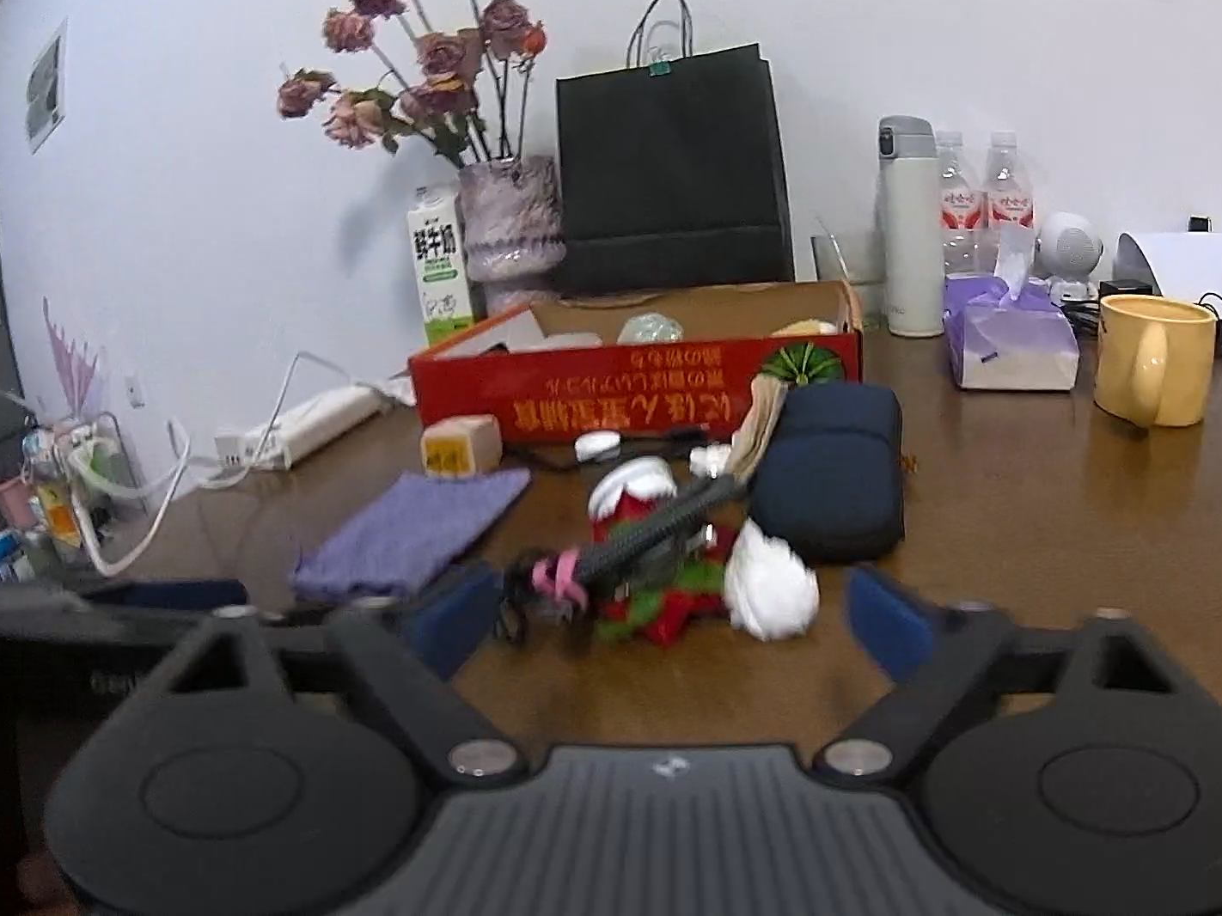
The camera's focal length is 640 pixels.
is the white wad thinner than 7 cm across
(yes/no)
Yes

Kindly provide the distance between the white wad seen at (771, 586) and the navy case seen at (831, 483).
7.2 cm

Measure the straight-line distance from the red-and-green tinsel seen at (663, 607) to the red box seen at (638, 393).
20.8 cm

